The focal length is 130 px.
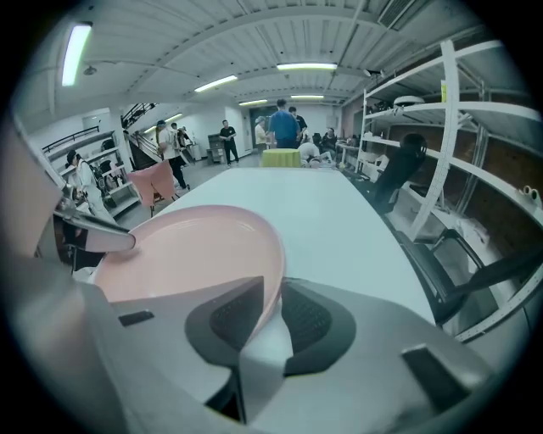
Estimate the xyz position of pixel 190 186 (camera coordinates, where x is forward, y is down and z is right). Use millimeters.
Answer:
(2987, -712, -2114)

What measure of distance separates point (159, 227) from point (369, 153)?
304.6cm

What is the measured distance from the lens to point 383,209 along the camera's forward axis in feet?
3.432

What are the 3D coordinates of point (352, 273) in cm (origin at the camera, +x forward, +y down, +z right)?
(15.9, 8.7, 11.9)

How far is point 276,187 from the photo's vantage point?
43.2 centimetres

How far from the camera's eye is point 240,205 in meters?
0.339

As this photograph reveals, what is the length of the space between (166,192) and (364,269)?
2403mm

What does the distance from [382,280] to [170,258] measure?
0.309 m

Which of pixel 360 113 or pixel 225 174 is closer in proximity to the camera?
pixel 225 174

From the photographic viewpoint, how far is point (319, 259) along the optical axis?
0.185m

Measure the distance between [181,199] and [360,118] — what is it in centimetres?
414.9

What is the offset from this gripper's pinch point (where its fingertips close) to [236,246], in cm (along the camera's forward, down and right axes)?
(5.2, -1.2, -3.8)

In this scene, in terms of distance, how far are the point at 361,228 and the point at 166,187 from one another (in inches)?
93.27

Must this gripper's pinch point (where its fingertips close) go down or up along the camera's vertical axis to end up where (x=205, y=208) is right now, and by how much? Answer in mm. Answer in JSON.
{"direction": "up", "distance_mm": 61}

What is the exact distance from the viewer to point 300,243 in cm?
21.6

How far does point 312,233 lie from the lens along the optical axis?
0.772 feet

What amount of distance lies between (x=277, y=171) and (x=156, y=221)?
53.2cm

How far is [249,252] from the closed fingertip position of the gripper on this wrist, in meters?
0.048

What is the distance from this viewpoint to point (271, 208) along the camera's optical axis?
1.055 ft

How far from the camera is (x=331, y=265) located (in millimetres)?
175

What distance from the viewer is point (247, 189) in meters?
0.434

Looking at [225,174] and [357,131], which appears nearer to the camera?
[225,174]

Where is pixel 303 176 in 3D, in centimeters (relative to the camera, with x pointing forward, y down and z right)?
(52.0, -15.8, 13.5)

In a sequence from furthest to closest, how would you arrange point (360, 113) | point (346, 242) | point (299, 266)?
point (360, 113), point (346, 242), point (299, 266)

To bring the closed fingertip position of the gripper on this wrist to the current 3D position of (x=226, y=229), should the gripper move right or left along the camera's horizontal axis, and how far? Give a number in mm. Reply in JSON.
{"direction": "left", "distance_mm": 58}

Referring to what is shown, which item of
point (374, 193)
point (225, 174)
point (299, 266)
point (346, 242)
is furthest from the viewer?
point (374, 193)

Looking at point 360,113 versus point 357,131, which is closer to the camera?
point 360,113
